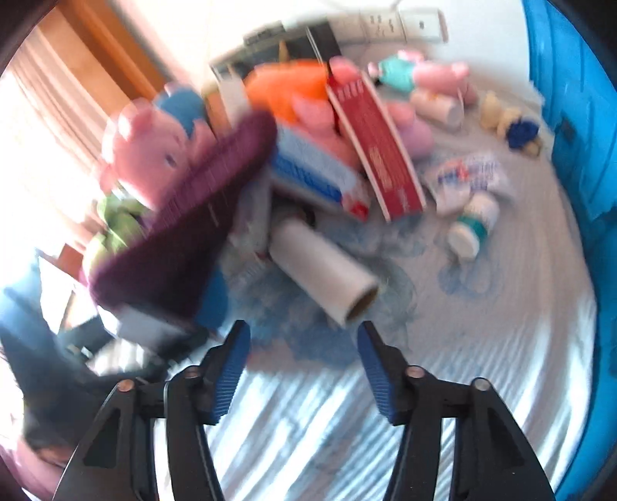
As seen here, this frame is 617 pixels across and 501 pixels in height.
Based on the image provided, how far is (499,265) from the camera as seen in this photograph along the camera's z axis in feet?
0.512

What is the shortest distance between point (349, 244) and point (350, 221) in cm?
2.8

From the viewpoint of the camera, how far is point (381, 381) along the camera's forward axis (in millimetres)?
79

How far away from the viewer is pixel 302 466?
145 mm

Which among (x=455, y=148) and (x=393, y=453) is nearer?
(x=393, y=453)

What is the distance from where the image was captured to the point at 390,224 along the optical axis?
0.216m

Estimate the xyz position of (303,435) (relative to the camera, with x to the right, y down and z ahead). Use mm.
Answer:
(-1, 143, 160)

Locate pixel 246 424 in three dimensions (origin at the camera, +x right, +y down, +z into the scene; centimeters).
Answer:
(-5.4, 15.0, 18.0)

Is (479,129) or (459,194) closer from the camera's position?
(459,194)

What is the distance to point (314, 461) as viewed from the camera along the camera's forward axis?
145 millimetres

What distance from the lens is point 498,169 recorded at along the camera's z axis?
166 millimetres

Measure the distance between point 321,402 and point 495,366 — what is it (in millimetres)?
145

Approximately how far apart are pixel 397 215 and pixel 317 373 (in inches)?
6.02

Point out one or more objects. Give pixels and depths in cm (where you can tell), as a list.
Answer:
- small jar [474, 224]: 15.7 cm
- white paper roll [324, 270]: 16.8 cm
- red box [378, 147]: 18.0 cm
- blue-white box [316, 170]

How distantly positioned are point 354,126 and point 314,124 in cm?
3.8

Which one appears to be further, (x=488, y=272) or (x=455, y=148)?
(x=455, y=148)

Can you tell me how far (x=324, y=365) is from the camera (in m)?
0.185

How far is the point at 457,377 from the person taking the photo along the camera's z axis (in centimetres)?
13.7
